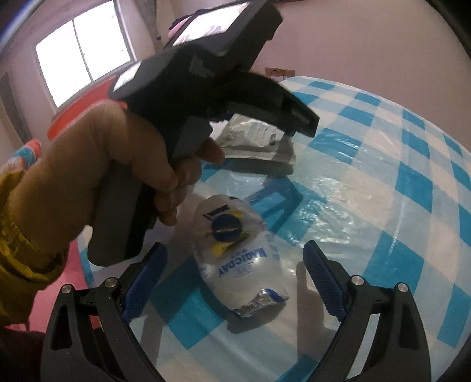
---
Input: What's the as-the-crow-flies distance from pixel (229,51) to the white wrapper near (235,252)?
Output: About 114 mm.
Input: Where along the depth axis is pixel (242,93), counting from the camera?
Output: About 84 mm.
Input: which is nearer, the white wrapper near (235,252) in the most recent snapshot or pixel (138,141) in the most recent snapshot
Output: Pixel (138,141) in the most recent snapshot.
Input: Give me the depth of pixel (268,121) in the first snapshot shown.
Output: About 118 mm.
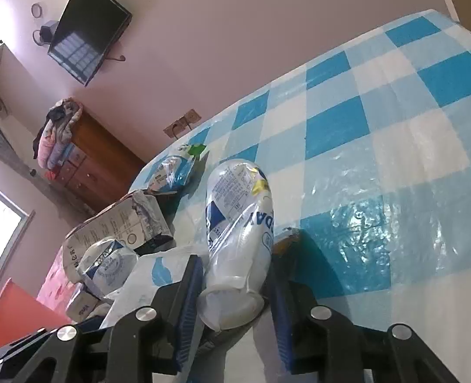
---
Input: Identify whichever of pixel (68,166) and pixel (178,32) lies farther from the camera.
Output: Pixel (68,166).
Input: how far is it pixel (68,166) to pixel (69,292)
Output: About 1666 mm.
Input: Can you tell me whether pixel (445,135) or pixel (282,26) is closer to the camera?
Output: Pixel (445,135).
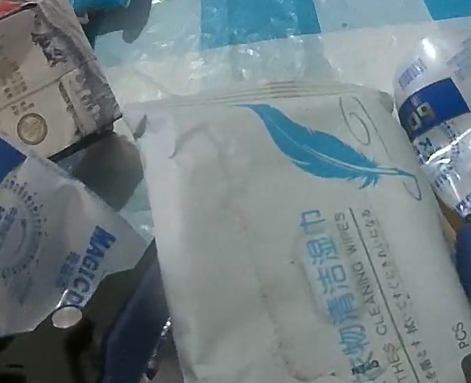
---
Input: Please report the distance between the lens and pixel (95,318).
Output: About 87 mm.
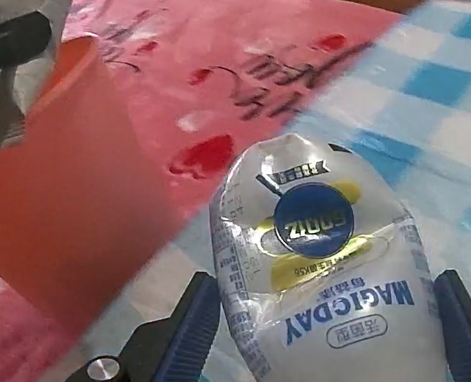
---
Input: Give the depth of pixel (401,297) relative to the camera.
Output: About 97 mm.
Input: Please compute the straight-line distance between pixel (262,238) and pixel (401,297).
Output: About 40 mm.
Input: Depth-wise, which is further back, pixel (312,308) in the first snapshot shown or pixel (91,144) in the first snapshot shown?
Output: Pixel (312,308) in the first snapshot shown.
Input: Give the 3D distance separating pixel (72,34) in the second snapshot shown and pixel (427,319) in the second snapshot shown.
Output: About 1902 mm.
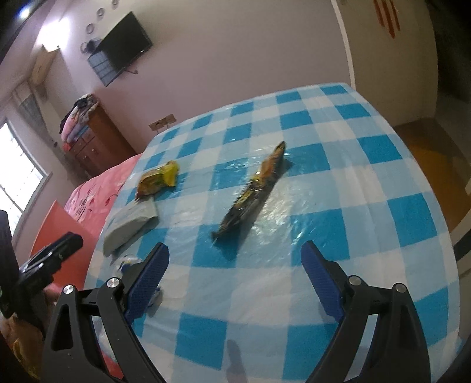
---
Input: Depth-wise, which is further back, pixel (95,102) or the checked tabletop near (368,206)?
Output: Pixel (95,102).
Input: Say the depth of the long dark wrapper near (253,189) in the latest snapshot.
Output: About 218 mm.
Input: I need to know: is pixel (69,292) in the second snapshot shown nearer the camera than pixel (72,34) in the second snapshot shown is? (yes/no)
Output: Yes.
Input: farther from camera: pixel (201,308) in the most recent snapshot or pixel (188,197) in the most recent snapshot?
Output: Pixel (188,197) in the most recent snapshot.
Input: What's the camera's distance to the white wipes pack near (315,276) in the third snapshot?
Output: About 101 mm.
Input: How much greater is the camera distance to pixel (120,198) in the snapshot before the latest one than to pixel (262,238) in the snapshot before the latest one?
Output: About 227 mm.
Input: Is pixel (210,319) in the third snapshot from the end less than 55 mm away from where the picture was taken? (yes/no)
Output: No.
